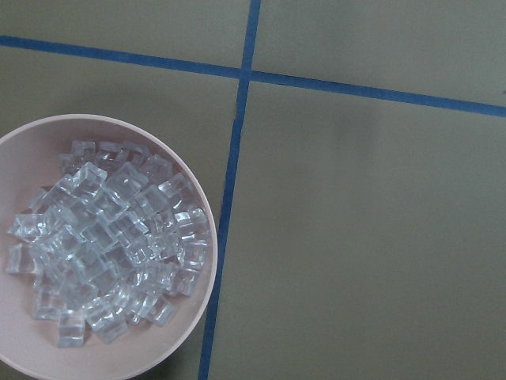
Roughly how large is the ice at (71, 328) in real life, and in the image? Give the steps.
Real size ≈ 3.0 cm
Opposite edges: (71, 309), (71, 346)
Size in pixels = 346 − 309 = 37 px
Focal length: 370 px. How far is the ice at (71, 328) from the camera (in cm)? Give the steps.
Distance from the camera = focal length × real size ÷ size in pixels = 370 × 3.0 ÷ 37 = 30.0 cm
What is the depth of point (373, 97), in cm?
36.3
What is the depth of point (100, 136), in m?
0.306
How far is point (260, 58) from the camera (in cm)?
36.1
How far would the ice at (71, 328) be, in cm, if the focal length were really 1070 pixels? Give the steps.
Distance from the camera = focal length × real size ÷ size in pixels = 1070 × 3.0 ÷ 37 = 86.8 cm
